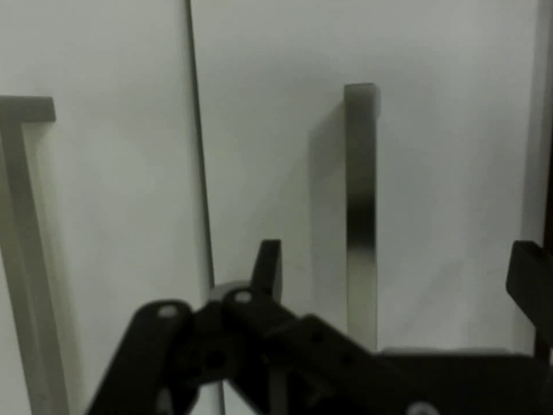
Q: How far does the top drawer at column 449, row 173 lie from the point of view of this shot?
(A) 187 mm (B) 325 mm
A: A
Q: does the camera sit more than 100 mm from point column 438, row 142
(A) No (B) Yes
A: B
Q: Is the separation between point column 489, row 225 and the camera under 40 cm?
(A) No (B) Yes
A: B
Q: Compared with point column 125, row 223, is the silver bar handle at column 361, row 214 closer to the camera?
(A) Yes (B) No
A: A
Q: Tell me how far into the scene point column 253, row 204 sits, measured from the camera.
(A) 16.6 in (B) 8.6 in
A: B
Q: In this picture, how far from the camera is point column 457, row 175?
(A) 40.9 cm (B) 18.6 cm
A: B
